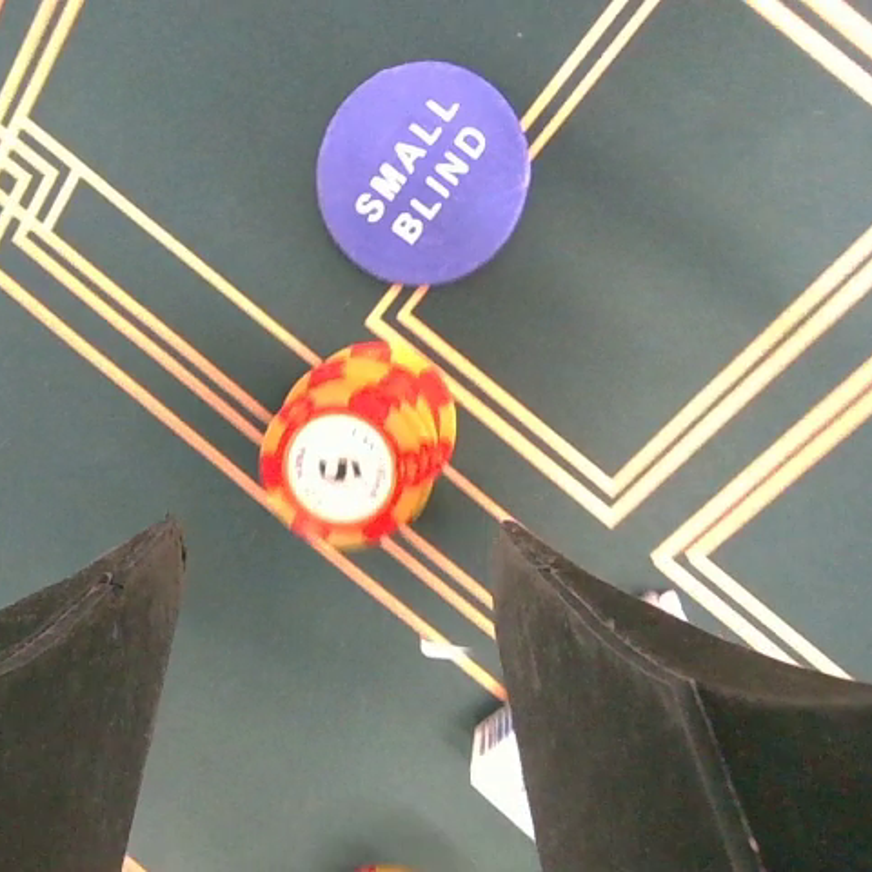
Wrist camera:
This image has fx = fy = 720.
estimated width of the purple disc near <422, 171> ... 1.9 inches
the purple disc near <422, 171> camera distance ... 6.3 inches
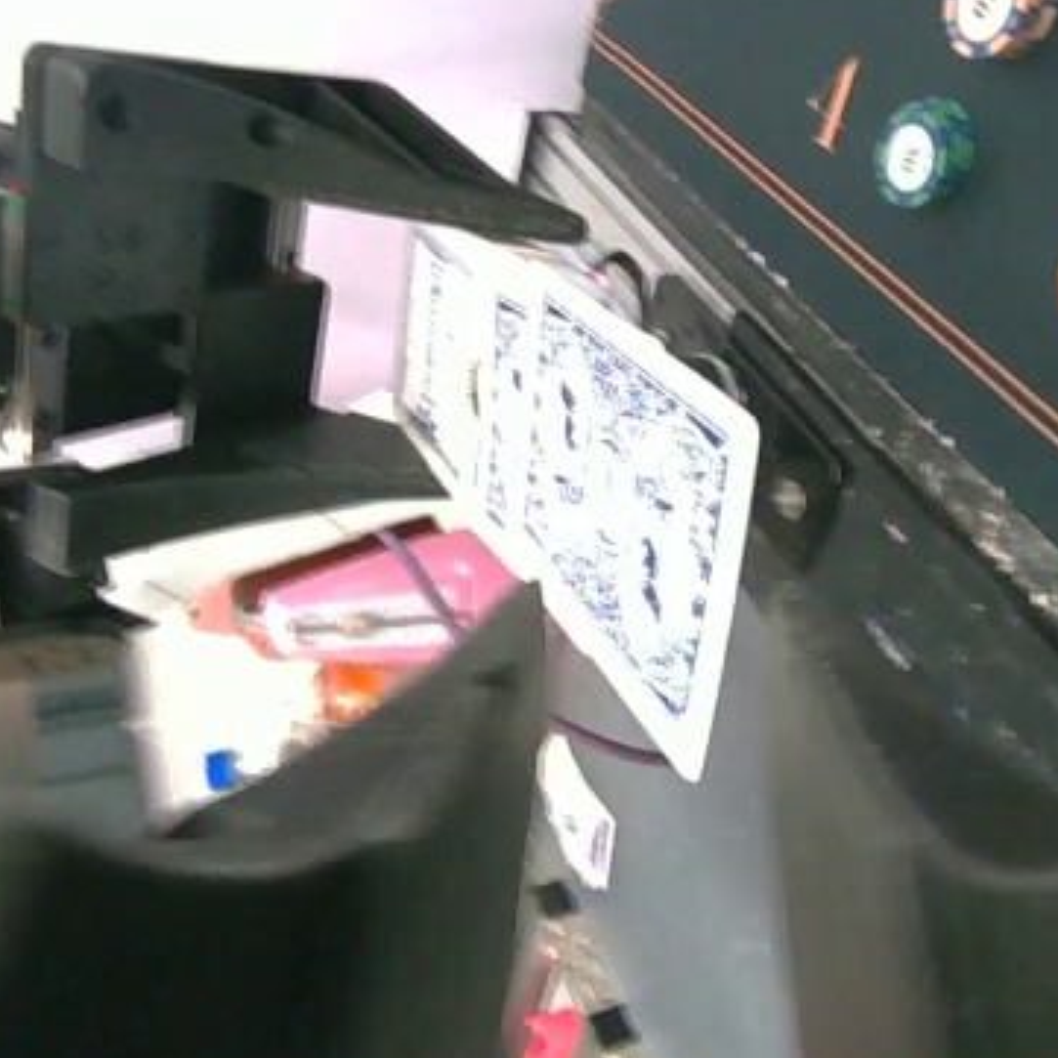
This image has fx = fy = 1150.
estimated width of the teal chip near <930, 139> ... 1.6 inches
the teal chip near <930, 139> camera distance ... 18.0 inches
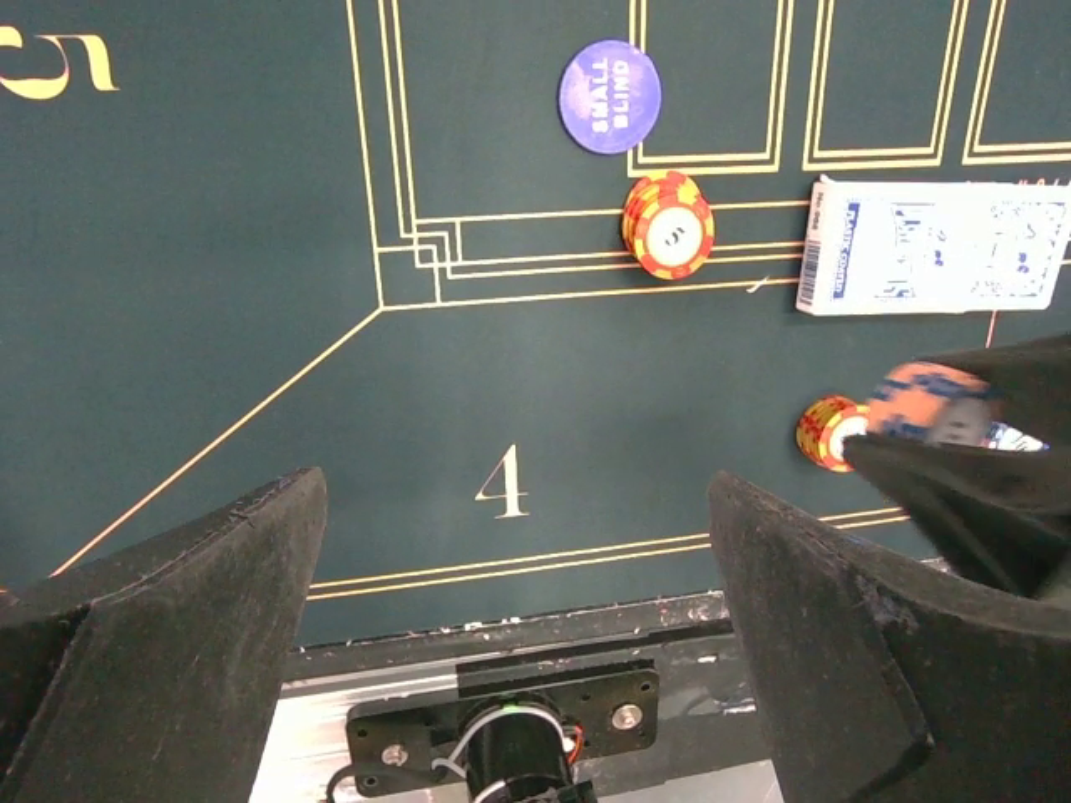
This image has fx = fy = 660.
the purple disc near <611, 87> camera distance ... 11.7 inches
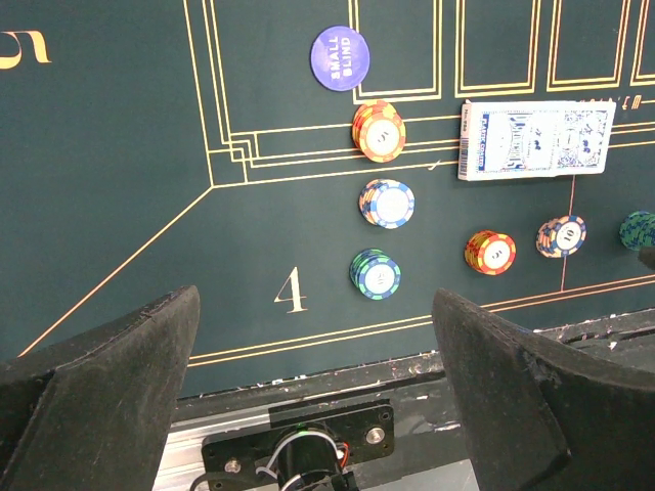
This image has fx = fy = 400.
the purple disc near <340, 50> camera distance ... 12.3 inches
